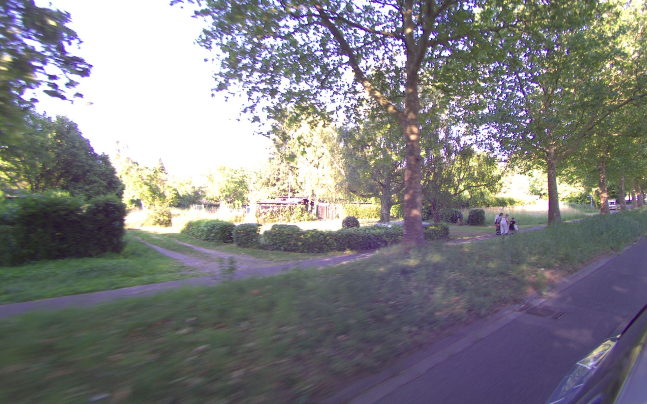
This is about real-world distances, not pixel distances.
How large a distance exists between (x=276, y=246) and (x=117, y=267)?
6547 mm

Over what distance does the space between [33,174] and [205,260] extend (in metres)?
29.7

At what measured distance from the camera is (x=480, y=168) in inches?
1170

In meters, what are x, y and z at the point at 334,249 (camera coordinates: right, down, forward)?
(0.71, 2.28, 15.48)

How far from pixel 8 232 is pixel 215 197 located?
1248 inches

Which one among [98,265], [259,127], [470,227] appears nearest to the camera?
[259,127]

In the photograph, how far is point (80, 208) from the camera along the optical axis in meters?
13.2

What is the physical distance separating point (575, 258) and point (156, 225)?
24410mm

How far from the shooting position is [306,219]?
3281cm

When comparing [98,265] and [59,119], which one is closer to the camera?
[98,265]

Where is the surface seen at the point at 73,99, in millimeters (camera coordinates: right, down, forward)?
(-5366, -2068, 7302)

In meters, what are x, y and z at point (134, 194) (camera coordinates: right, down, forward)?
(-15.86, -0.29, 28.76)

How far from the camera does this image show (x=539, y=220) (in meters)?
35.1

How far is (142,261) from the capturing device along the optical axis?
13.0 m

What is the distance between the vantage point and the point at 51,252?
12.5 m

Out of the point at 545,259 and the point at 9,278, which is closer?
the point at 545,259

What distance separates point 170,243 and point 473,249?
14759 millimetres

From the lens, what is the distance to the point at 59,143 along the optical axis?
123ft

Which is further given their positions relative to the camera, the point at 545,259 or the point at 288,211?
the point at 288,211

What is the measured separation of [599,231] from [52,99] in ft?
54.6

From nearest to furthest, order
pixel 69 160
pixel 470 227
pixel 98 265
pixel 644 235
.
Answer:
pixel 98 265, pixel 644 235, pixel 470 227, pixel 69 160

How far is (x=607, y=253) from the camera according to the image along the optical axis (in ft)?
29.2

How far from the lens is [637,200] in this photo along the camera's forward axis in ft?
162
